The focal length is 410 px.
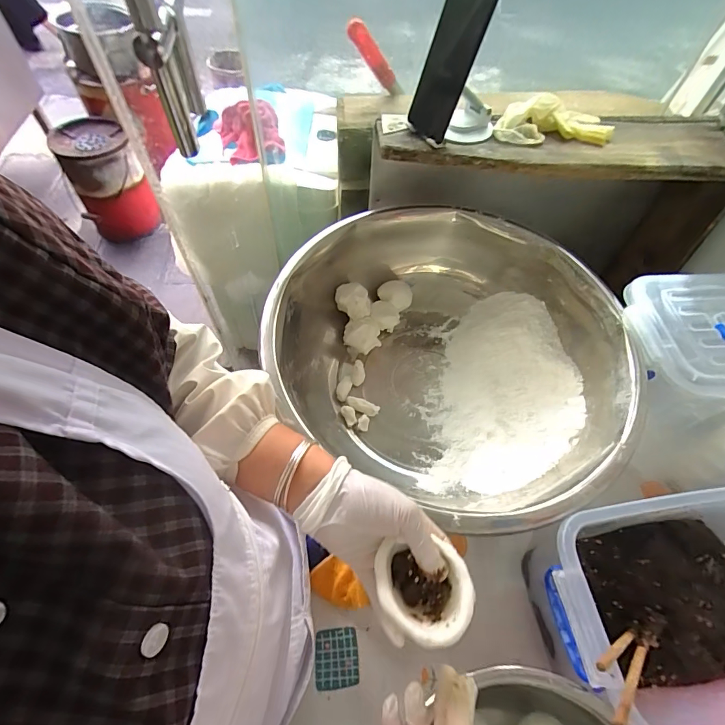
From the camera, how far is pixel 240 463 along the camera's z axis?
0.321 metres

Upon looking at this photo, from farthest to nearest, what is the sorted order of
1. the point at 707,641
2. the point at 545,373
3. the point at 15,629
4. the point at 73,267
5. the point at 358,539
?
1. the point at 545,373
2. the point at 707,641
3. the point at 358,539
4. the point at 73,267
5. the point at 15,629

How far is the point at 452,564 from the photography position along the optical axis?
1.015ft

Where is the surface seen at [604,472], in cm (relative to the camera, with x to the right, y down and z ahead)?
(26.2, 11.9, 44.1)

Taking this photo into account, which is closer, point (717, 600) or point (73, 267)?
point (73, 267)

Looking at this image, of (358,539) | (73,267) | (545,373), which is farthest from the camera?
(545,373)

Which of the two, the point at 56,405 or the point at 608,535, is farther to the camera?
the point at 608,535

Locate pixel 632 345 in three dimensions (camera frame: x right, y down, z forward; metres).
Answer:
(0.352, -0.023, 0.531)

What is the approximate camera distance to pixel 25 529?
0.143 metres

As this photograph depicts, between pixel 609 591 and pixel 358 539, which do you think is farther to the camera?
pixel 609 591

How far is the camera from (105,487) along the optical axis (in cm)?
17.8

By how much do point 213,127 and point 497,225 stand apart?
2.439 feet

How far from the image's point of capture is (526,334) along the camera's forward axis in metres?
0.660

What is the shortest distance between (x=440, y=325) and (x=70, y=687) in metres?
0.653

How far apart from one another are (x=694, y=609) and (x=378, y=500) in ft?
1.421

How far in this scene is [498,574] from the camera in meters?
0.524

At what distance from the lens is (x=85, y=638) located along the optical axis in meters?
0.154

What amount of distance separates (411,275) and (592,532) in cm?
45.7

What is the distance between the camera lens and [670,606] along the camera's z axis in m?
0.466

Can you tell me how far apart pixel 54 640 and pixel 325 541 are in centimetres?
18.4

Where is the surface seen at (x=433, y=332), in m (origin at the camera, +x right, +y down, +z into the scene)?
(0.125, -0.053, 0.712)

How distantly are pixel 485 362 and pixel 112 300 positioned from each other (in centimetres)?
57.0

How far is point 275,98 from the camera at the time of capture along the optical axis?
109.1 cm
